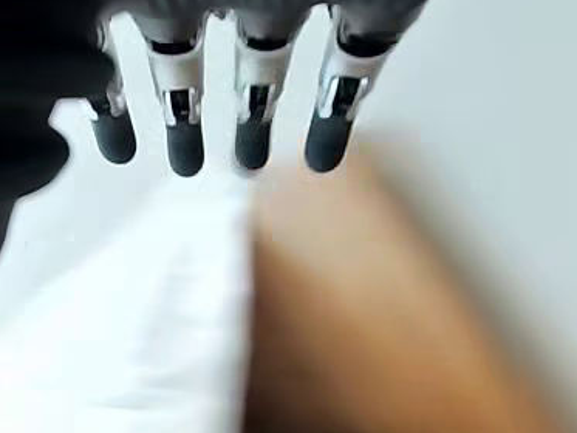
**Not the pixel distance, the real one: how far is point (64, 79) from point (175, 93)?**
approx. 9.4 cm

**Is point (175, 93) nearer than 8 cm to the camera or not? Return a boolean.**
false

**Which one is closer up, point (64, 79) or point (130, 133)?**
point (64, 79)

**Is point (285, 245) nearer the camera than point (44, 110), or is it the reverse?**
point (44, 110)

